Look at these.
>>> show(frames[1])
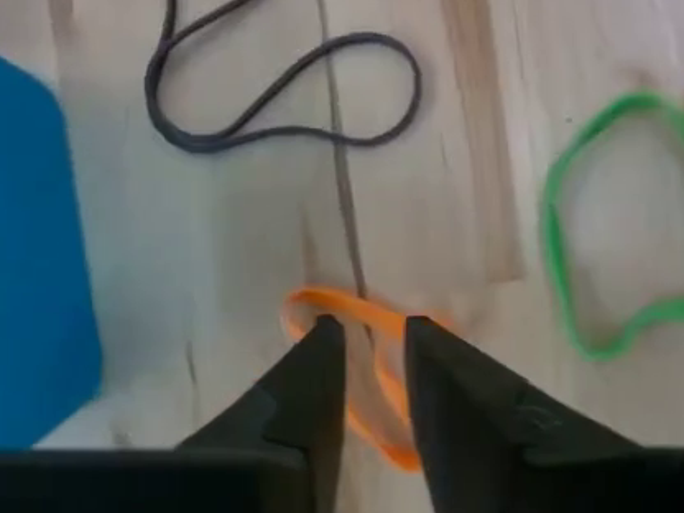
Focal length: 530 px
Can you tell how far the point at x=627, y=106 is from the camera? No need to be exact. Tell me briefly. Close to 14 centimeters.
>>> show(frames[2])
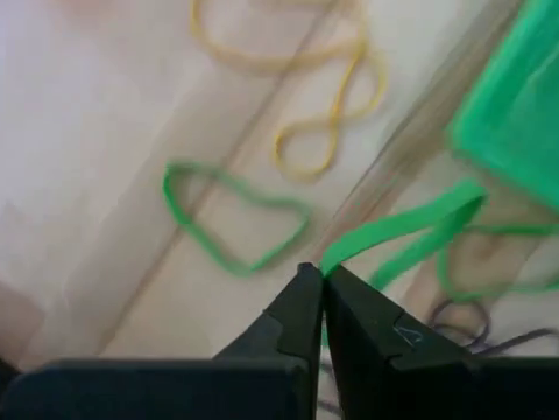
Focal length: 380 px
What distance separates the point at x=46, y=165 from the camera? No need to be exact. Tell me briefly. The point at x=46, y=165 sits about 18 centimeters away.
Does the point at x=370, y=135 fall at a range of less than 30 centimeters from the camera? Yes
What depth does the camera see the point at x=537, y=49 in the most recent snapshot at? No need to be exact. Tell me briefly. 16 centimeters from the camera.
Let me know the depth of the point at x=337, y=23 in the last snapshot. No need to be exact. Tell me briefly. That's 17 centimeters.
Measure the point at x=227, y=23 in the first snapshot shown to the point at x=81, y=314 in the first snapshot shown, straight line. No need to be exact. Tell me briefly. 10 centimeters or so.
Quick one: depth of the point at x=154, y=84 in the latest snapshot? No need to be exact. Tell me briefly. Roughly 17 centimeters from the viewpoint.
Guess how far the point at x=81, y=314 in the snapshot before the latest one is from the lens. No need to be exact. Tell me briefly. About 16 centimeters from the camera.
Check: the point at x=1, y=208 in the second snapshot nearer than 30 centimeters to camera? Yes
